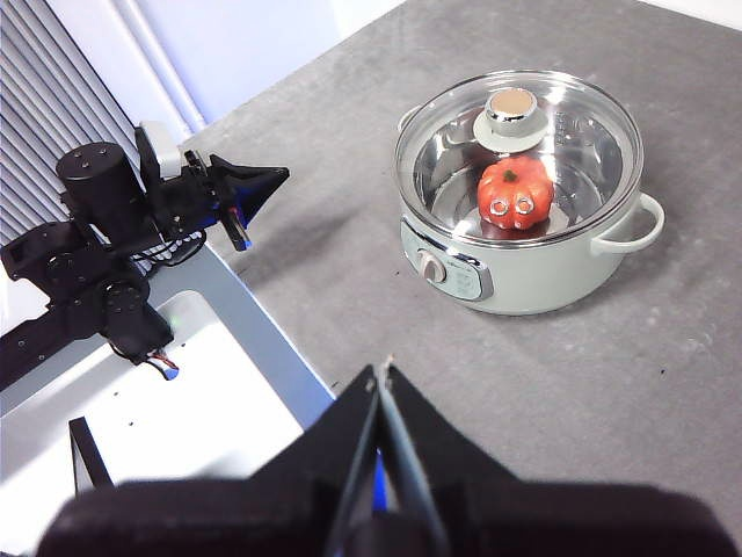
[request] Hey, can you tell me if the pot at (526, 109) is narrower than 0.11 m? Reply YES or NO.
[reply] NO
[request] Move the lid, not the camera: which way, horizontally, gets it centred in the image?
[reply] left
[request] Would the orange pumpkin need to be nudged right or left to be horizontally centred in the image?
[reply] left
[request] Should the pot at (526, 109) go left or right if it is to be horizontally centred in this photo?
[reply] left
